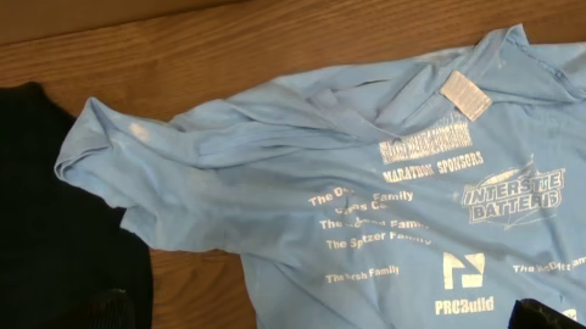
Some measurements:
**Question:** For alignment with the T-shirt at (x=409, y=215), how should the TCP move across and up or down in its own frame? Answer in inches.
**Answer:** 3.3 inches right, then 5.1 inches down

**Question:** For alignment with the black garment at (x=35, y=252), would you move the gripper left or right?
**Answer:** left

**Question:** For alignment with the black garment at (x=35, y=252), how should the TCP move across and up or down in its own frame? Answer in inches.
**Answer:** 10.3 inches left, then 5.9 inches down

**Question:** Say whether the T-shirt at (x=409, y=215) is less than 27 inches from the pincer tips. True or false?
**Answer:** true

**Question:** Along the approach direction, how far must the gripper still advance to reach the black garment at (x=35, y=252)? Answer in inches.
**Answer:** 8.5 inches

